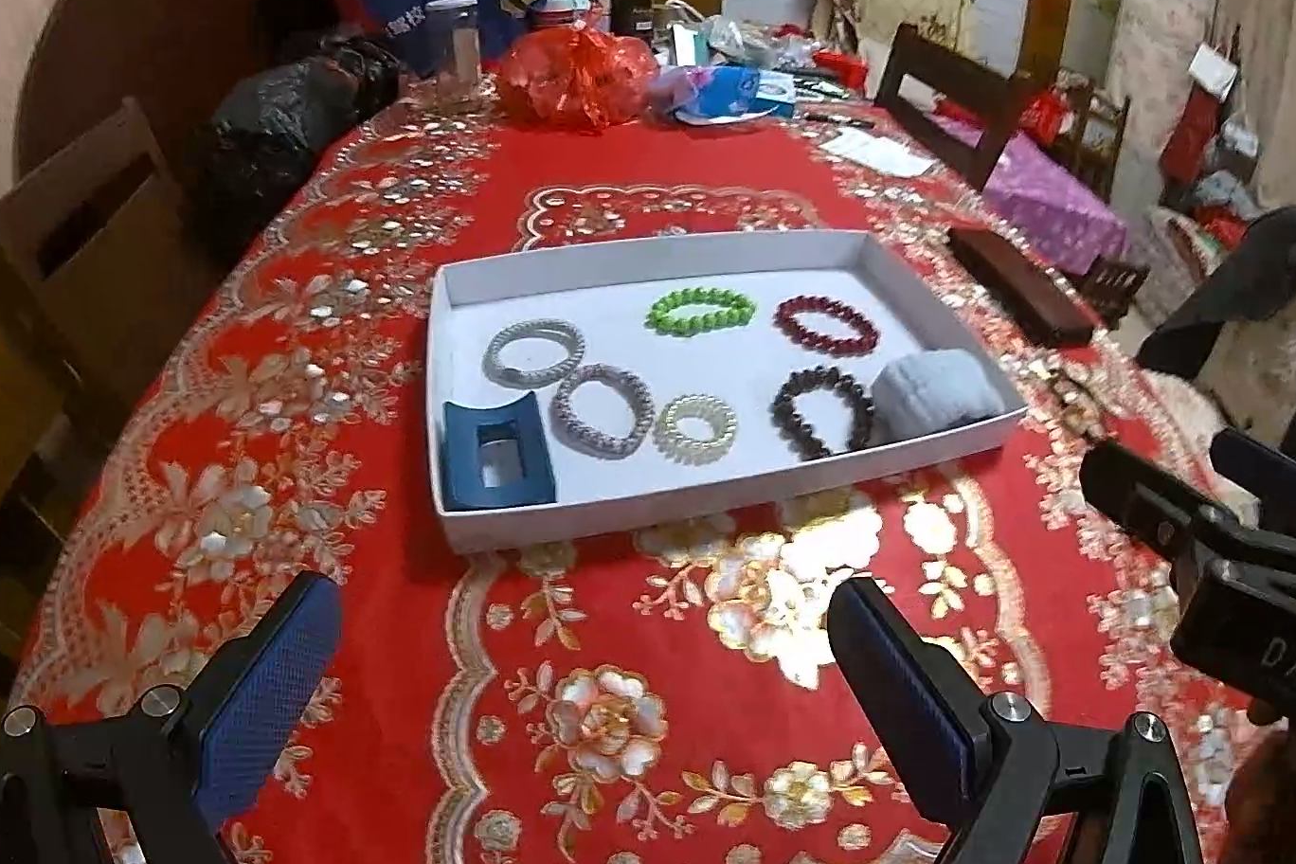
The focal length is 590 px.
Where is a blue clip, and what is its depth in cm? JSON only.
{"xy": [468, 430], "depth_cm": 28.1}
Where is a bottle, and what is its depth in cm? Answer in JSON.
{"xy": [631, 10], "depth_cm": 81.5}
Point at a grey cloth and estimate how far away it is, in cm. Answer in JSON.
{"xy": [931, 391], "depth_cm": 27.1}
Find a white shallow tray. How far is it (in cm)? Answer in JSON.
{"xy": [600, 289], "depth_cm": 41.0}
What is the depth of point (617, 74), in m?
0.660
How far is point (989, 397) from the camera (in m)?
0.272
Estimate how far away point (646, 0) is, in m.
0.808
